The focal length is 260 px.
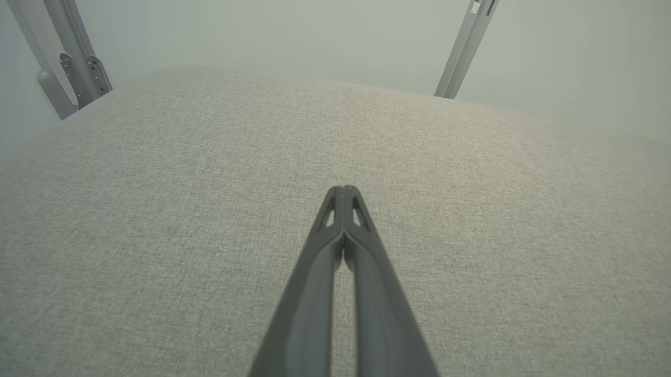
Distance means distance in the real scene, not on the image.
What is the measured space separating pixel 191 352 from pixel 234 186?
0.11m

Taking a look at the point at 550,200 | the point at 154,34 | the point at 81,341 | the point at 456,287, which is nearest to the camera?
the point at 81,341

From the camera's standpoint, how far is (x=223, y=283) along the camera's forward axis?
0.482 feet

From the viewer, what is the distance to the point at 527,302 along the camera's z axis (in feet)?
0.54

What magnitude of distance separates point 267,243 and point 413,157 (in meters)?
0.16

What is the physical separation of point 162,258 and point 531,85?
96.1 cm

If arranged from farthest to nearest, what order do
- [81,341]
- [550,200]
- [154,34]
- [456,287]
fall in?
[154,34] > [550,200] > [456,287] > [81,341]

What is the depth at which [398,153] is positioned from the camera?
258mm

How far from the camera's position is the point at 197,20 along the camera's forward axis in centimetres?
58.1

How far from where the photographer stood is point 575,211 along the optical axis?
9.13 inches

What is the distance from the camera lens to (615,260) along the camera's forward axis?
0.20 meters

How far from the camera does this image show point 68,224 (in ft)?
0.52

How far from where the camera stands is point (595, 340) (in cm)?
15.1

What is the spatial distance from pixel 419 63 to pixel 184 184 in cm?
68.8

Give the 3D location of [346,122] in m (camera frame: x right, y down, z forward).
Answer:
(0.011, -0.066, 0.289)

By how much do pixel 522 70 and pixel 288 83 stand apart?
720 mm

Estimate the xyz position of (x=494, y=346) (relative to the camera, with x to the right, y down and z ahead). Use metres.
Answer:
(0.091, 0.096, 0.144)

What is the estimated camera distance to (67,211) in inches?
6.45

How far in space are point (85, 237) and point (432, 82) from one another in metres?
0.80

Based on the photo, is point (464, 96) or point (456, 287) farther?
point (464, 96)

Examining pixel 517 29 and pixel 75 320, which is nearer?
pixel 75 320

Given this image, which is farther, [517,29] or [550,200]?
[517,29]

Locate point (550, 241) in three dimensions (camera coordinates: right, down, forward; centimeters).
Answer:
(17.1, 4.9, 20.2)
